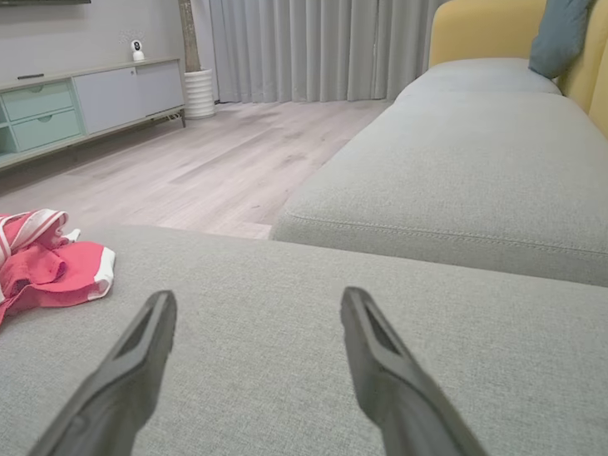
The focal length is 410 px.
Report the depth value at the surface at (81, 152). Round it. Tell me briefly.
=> The distance between the lens and the surface at (81, 152) is 2.66 m.
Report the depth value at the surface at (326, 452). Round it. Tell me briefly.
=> The distance between the lens and the surface at (326, 452) is 0.22 m.
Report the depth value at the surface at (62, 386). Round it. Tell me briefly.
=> The distance between the lens and the surface at (62, 386) is 0.27 m.
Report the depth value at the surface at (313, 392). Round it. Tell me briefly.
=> The distance between the lens and the surface at (313, 392) is 0.26 m.
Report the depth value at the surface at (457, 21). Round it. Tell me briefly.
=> The distance between the lens and the surface at (457, 21) is 2.59 m.
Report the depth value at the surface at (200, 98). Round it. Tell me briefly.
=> The distance between the lens and the surface at (200, 98) is 3.48 m.
